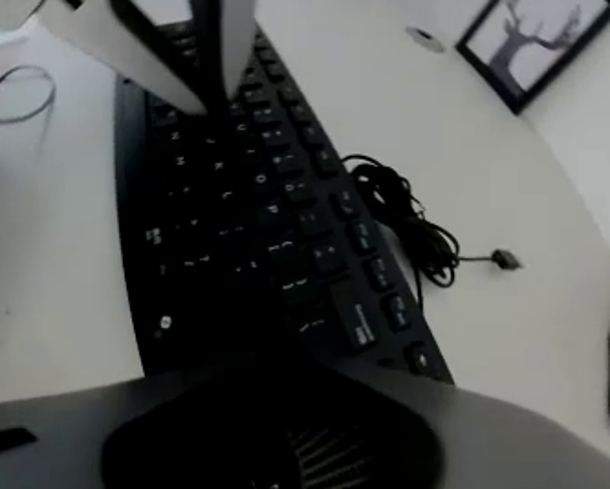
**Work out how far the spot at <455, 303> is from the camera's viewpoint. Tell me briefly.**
16.9 centimetres from the camera.

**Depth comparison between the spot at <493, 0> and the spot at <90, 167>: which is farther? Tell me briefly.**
The spot at <493, 0> is the farther one.

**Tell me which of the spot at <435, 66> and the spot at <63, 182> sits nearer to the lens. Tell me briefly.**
Closer: the spot at <63, 182>

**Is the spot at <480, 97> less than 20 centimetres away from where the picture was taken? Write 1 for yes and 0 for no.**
0

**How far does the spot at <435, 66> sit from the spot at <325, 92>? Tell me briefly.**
I get 19.5 centimetres.

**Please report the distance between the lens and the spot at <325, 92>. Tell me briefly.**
Around 23.2 centimetres.

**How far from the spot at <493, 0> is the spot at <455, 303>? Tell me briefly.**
Close to 42.9 centimetres.

